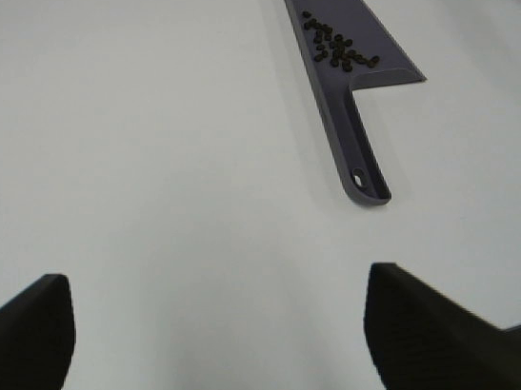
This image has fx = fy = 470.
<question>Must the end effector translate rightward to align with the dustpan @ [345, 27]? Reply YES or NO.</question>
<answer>YES.</answer>
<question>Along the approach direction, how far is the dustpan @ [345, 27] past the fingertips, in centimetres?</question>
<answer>Approx. 41.3 centimetres.</answer>
